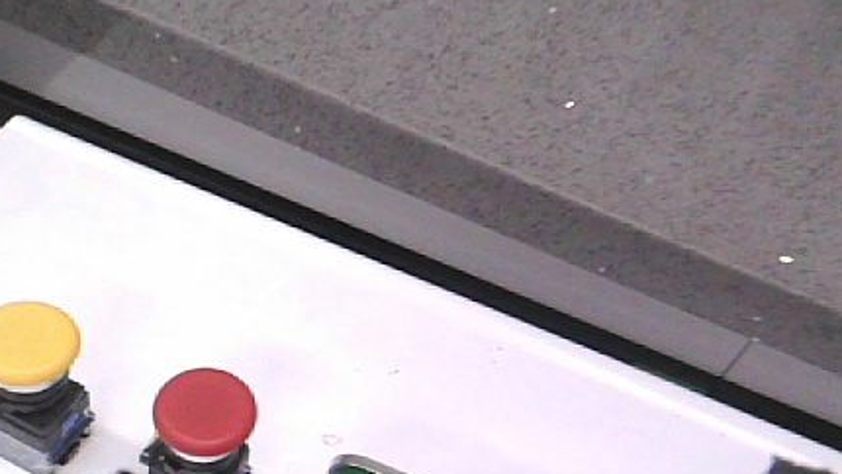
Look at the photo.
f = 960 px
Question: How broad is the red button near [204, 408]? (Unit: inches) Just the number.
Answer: 1.4

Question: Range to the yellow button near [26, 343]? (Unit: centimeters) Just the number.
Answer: 35.9

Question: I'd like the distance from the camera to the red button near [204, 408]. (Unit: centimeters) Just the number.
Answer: 36.0

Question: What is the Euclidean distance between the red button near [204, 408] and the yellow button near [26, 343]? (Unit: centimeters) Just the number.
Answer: 7.0

